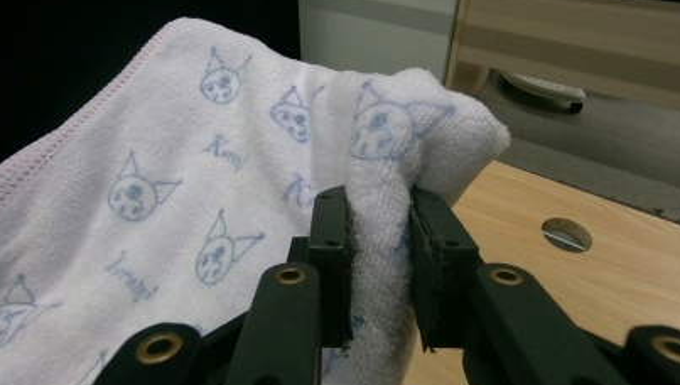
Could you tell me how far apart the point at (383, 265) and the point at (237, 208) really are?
about 55 mm
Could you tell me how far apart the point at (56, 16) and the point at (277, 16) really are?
about 718 mm
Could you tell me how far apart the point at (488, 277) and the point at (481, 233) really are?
about 345 mm
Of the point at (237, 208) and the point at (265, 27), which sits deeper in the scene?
the point at (265, 27)
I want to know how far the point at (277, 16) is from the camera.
about 1380 mm
